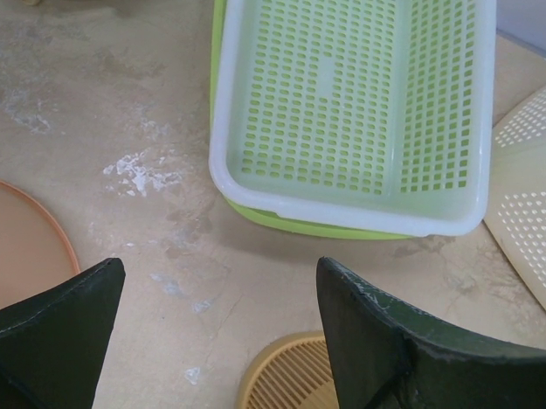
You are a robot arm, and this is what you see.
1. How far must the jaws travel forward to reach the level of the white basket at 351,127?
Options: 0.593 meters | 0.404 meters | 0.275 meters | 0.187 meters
0.275 meters
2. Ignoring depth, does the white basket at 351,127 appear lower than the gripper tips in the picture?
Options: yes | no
no
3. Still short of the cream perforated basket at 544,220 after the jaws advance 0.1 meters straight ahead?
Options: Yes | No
Yes
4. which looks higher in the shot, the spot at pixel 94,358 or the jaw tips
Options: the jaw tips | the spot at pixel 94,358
the jaw tips
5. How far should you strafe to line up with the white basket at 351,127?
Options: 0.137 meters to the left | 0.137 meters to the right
0.137 meters to the right
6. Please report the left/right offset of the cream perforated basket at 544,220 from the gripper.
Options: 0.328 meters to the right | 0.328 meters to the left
0.328 meters to the right
